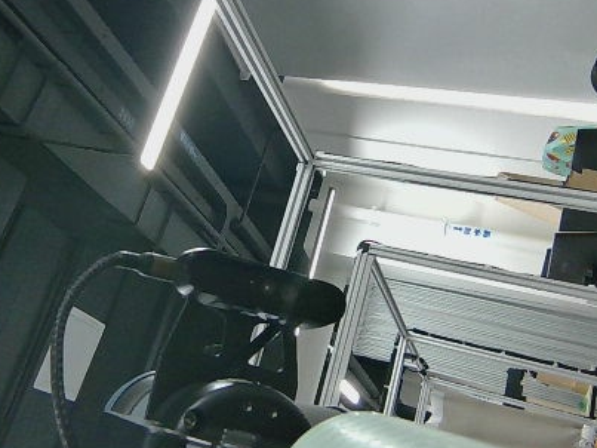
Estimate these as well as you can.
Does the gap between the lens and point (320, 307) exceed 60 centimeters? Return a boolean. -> False
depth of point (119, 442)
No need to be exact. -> Looks like 25 centimeters.
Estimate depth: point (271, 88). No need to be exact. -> About 121 centimeters.
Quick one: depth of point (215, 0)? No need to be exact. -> Point (215, 0) sits about 100 centimeters away.
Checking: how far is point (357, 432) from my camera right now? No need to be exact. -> 20 centimeters, roughly.
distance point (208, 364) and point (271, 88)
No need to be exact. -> About 91 centimeters apart.
